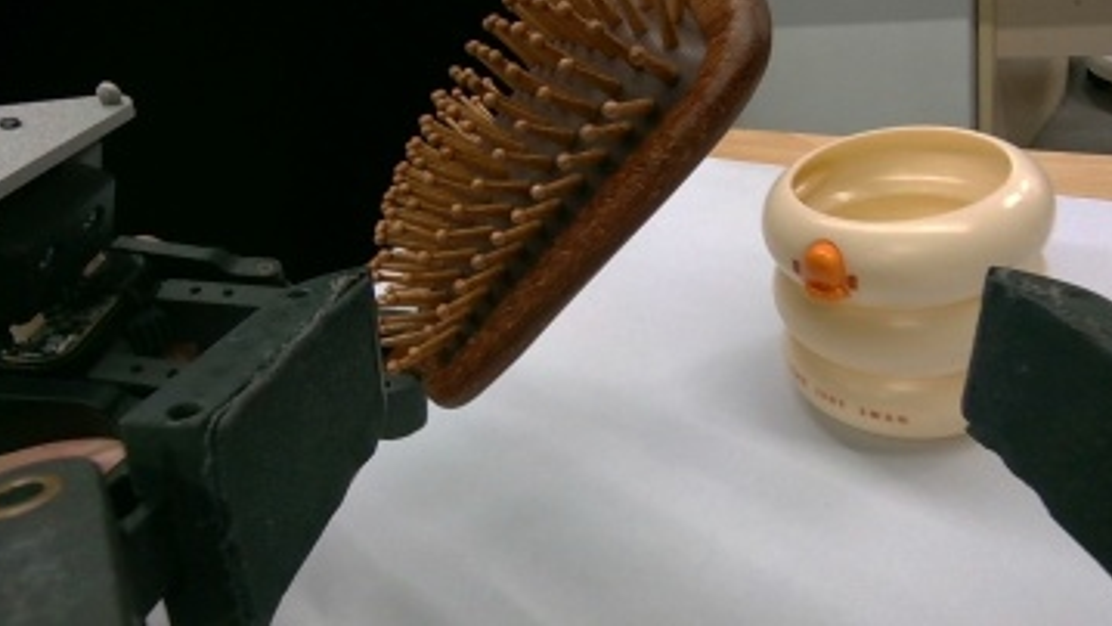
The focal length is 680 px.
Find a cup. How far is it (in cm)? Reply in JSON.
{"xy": [902, 286], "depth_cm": 22.5}
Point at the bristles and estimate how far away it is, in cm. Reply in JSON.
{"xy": [531, 147], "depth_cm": 16.0}
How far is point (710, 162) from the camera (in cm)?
55.1
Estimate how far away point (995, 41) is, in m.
1.327
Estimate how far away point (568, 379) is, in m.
0.359
